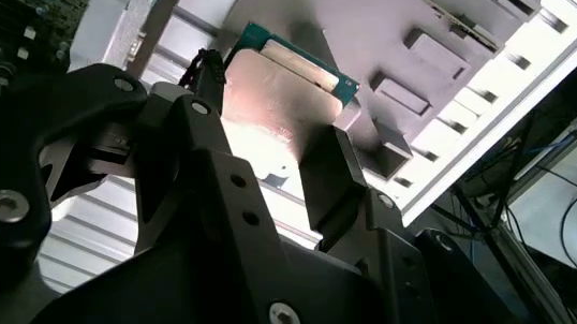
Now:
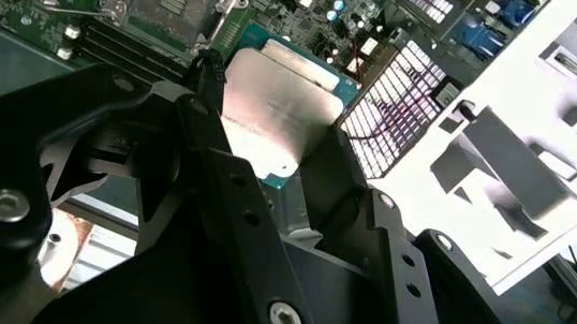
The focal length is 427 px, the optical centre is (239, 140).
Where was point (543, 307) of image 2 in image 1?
[508, 295]
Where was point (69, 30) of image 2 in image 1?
out of view
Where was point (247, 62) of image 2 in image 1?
moved
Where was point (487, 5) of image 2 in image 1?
out of view
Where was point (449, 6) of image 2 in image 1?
out of view
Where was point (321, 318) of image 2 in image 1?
on the gripper
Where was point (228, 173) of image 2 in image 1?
on the gripper
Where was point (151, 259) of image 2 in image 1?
on the gripper
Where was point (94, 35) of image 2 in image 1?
out of view
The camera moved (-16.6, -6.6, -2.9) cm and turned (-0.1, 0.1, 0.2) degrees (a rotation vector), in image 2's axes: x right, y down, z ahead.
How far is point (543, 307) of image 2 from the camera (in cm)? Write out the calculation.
Same point in image 1: (508, 295)
Lens distortion: small
Without the rotation = (508, 295) rotated by (0.1, -0.1, -0.2) degrees = (507, 293)
Parallax in x = 507 - 543 = -36 px
Pixels from centre = 507 - 239 = 268 px
Depth = (focal length · move right - pixels from centre · move ahead) / parallax = (427 · (-16.6) - 268 · (-2.9)) / (-36) = (-7088.2 - (-777.2)) / (-36) = -6311 / (-36) = 175.3 cm
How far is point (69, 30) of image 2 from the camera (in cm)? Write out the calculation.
Same point in image 1: out of view, so can't triangulate
Depth ≈ 33.3 cm
